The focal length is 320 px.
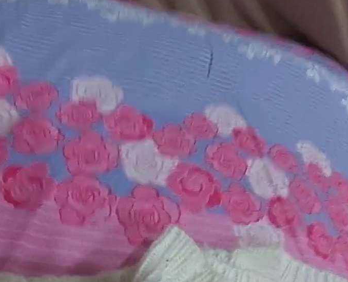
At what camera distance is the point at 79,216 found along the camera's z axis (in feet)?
0.509

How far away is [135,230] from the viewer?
161 mm

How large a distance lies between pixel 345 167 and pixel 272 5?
0.927ft

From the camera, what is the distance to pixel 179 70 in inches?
11.01

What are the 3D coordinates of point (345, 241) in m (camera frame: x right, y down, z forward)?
(0.137, 0.070, 0.212)

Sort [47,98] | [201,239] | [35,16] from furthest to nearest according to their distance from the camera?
[35,16]
[47,98]
[201,239]

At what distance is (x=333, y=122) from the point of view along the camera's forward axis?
323 mm

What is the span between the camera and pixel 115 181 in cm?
17.9

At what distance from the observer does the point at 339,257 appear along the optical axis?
0.199 metres

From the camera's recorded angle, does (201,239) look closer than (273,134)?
Yes

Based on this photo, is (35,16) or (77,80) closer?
(77,80)

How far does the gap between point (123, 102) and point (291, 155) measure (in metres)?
0.146

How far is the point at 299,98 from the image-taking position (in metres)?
0.320

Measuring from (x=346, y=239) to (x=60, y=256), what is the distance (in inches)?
8.23

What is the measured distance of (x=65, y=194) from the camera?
161mm

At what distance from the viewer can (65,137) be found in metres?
0.189

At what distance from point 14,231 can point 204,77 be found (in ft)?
0.689

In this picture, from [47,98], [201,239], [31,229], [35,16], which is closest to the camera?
[31,229]

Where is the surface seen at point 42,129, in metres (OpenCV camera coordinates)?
(-0.082, -0.010, 0.187)

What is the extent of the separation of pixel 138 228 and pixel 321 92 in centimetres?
29.1

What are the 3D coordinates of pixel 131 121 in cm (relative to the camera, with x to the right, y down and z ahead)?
(-2.9, -1.4, 21.9)

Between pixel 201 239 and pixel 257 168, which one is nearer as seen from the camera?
pixel 201 239

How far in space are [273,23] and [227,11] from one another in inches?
2.95
